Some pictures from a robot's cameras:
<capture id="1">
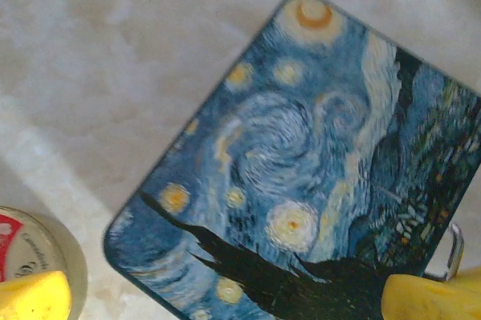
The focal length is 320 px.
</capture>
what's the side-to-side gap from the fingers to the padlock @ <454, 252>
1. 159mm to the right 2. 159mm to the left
1
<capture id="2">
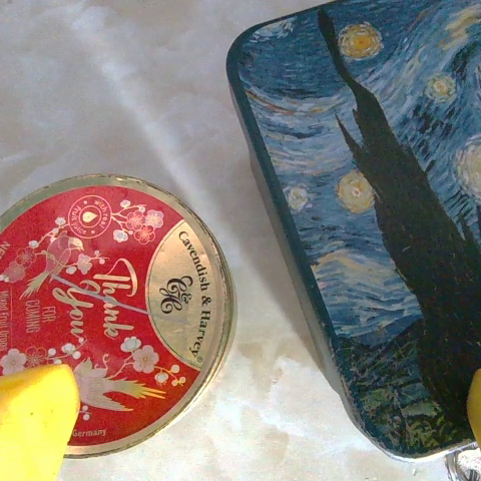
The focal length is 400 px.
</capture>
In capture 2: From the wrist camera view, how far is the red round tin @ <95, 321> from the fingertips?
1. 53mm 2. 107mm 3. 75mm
3
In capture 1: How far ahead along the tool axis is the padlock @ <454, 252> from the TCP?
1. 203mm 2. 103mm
2
